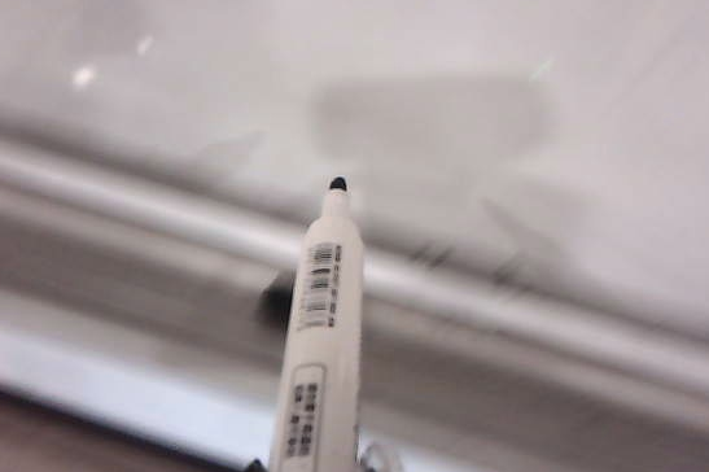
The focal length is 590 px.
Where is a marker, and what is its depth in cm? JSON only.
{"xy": [316, 425], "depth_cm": 9.8}
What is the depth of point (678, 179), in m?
0.207
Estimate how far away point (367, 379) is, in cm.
24.0
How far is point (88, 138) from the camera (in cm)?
26.2
